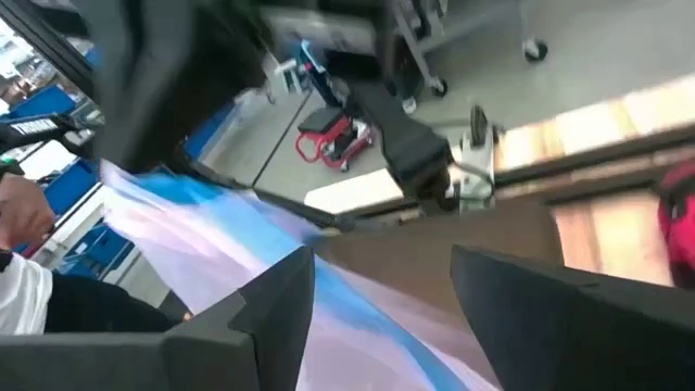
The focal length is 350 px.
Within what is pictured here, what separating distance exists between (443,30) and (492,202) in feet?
7.466

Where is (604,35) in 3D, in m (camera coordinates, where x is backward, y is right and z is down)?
(-1.868, 1.373, -0.873)

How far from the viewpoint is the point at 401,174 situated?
1.487ft

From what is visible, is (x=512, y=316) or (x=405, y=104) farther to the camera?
(x=405, y=104)

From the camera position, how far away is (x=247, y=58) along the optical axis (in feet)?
0.489

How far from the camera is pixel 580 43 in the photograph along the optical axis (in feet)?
6.328

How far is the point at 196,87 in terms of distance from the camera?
0.469 ft

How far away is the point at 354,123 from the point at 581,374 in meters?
2.517

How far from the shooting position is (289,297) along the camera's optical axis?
0.078m

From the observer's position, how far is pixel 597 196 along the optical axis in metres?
0.431

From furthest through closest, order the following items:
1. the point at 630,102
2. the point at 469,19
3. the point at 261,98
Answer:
the point at 261,98
the point at 469,19
the point at 630,102

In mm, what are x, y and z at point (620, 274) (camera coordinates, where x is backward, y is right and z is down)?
(-360, 281, 79)

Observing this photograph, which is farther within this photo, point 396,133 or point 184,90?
point 396,133

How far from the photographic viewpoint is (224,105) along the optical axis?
0.536ft

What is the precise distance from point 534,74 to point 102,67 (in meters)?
2.263

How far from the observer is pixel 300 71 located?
2657 mm

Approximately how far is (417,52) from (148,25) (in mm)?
2365

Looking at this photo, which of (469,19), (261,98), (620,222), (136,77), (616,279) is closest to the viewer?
(616,279)

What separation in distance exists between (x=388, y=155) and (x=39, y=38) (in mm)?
486

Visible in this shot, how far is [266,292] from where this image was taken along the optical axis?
2.86 inches

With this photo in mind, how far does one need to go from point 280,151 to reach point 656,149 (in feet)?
10.056

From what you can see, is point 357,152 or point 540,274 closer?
point 540,274

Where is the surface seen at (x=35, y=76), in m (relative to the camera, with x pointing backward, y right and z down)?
(-2.851, -2.571, -0.993)
